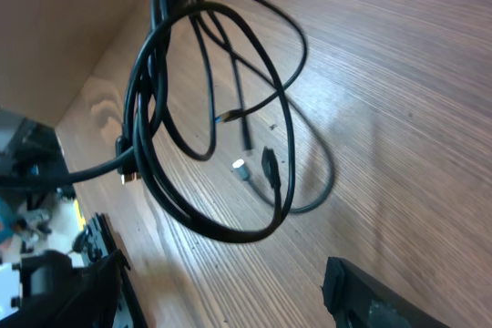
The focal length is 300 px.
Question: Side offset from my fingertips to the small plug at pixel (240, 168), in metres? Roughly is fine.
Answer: Right: 0.02 m.

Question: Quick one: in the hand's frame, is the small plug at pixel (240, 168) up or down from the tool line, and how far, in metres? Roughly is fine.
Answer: Down: 0.11 m.

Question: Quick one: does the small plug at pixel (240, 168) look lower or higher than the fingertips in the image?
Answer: Higher.

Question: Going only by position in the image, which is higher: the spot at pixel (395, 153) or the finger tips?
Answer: The spot at pixel (395, 153).

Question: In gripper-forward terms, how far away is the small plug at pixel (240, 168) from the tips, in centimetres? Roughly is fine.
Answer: 32 cm.

